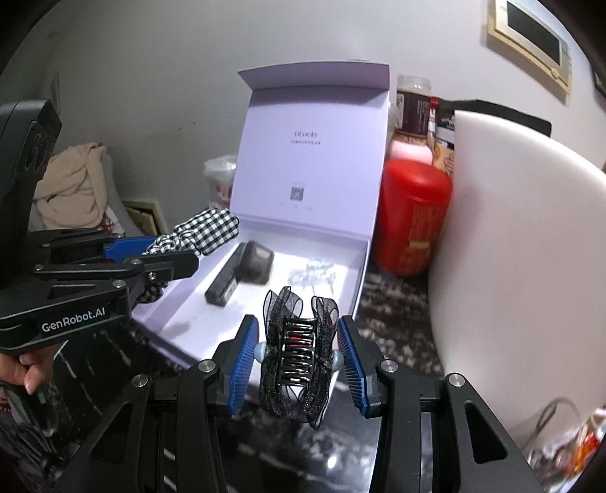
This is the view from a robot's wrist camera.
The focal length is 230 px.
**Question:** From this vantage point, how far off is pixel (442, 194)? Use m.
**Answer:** 0.235 metres

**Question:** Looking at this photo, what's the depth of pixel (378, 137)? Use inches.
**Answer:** 10.6 inches

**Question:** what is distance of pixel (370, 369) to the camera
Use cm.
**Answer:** 7.4 centimetres

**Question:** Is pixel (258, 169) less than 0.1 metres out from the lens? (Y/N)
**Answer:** N

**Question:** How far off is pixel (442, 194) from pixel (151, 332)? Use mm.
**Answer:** 361 millimetres

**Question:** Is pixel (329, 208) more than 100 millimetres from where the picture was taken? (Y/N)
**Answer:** Y

